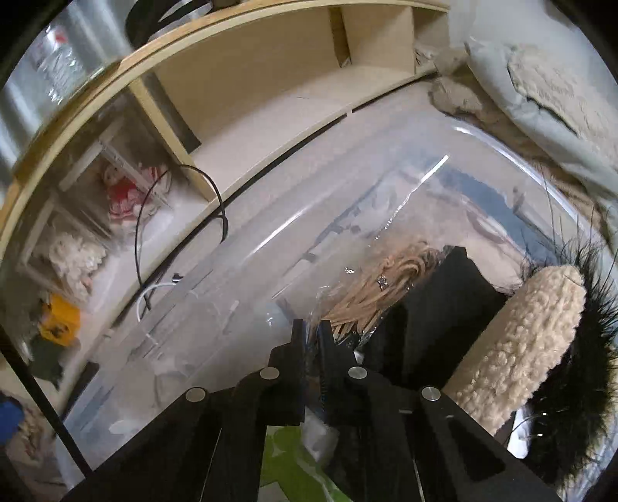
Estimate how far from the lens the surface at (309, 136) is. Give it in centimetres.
45.0 cm

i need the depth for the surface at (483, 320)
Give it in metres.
0.132 m

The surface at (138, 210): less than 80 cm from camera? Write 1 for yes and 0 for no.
1

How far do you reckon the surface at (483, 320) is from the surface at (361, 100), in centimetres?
53.2 cm

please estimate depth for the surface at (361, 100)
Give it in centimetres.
45.4 cm

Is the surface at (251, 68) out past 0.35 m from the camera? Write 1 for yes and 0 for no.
1

